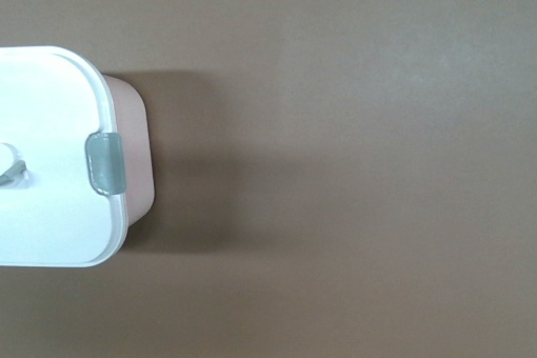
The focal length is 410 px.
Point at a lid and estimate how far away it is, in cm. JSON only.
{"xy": [33, 176], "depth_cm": 44.4}
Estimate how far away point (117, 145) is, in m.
0.433
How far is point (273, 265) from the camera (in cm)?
59.8
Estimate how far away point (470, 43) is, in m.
0.476
